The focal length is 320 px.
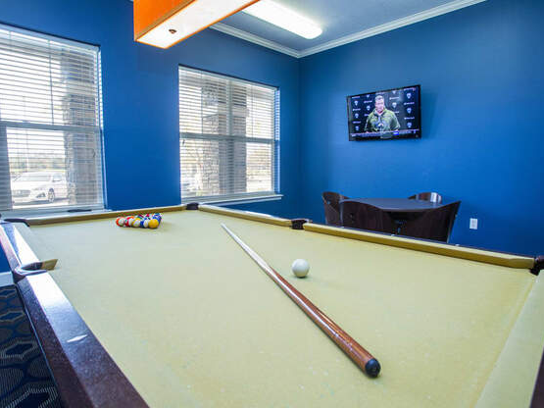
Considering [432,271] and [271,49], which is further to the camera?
[271,49]

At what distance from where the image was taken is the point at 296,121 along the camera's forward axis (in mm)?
4820

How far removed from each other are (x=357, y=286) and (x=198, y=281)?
0.49m

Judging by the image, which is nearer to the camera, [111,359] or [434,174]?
[111,359]

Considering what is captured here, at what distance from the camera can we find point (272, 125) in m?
4.64

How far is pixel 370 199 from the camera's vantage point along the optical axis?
3.27 meters

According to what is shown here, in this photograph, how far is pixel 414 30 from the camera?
3.58 metres

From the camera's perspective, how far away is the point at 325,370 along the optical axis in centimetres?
56

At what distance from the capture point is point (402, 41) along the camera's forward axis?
3.68 m

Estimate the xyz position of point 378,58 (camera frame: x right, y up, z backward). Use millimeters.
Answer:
(1324, 1799, -3879)

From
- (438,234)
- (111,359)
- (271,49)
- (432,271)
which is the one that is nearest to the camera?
(111,359)

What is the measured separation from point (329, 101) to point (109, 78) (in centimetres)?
275

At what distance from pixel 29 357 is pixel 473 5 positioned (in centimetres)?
459

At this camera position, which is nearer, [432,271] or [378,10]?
[432,271]

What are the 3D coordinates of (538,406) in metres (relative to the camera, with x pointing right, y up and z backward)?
(0.33, -0.25, -0.38)

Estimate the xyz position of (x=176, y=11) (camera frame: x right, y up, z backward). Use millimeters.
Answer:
(-462, 939, -1555)

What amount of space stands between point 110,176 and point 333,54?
3244mm

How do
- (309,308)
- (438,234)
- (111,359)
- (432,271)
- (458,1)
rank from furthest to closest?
(458,1), (438,234), (432,271), (309,308), (111,359)

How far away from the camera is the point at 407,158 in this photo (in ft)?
12.3

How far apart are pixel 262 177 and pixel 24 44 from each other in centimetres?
285

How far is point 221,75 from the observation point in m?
3.93

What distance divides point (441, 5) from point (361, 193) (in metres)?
2.24

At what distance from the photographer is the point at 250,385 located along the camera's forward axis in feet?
1.71
